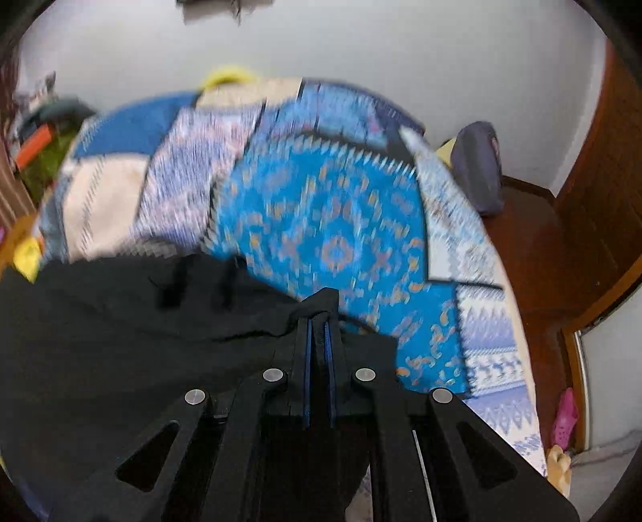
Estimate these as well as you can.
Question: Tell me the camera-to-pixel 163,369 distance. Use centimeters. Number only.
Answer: 12.4

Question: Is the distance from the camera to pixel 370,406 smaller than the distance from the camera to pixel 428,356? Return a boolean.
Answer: True

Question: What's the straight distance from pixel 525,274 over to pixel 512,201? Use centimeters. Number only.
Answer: 54.8

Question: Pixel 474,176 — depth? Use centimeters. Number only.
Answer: 88.5

